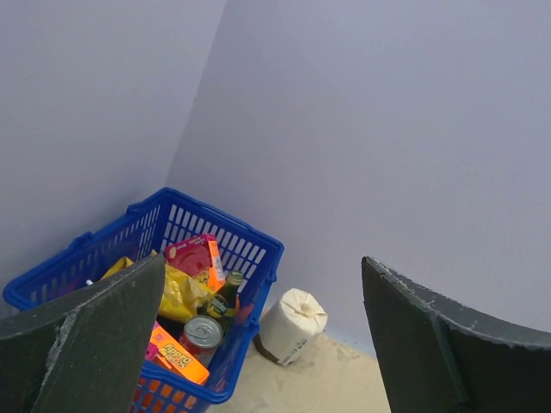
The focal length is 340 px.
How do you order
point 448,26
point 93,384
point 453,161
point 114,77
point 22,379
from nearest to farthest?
point 22,379 → point 93,384 → point 114,77 → point 448,26 → point 453,161

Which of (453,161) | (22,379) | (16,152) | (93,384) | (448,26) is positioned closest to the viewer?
(22,379)

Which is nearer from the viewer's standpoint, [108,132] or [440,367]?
[440,367]

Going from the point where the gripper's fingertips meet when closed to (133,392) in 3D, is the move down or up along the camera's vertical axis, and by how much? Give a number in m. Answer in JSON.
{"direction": "down", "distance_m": 0.040}

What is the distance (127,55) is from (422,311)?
0.473 m

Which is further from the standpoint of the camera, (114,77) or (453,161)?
(453,161)

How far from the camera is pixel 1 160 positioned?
0.316 m

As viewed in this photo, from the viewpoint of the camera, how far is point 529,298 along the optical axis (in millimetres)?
757

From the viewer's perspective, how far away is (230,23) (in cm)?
65.1

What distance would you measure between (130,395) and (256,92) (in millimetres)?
652

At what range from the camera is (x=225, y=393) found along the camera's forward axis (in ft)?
1.236

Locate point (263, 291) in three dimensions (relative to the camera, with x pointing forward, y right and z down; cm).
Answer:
(57.7, -3.1, 14.1)

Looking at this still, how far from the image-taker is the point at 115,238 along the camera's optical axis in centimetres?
56.5

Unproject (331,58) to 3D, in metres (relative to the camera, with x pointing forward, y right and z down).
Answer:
(0.644, 0.098, -0.292)

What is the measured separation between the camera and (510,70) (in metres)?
0.603

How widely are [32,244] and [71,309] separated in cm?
41.7

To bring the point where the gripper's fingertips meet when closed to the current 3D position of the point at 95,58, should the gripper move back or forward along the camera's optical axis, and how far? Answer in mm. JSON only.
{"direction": "forward", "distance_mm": 229}

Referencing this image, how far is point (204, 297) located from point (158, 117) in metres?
0.340

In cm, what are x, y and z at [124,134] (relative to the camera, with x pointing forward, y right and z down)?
(51.2, -24.1, -11.5)

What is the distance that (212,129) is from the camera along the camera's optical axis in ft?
2.411

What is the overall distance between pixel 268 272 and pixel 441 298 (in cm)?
53.8

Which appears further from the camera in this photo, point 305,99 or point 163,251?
point 163,251

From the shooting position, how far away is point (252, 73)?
26.70 inches

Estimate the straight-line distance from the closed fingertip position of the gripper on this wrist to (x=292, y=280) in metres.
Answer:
0.713

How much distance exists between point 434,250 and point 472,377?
75.7 cm

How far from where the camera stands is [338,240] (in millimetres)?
781

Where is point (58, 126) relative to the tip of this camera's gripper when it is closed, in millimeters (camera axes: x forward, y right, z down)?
(220, -239, -116)
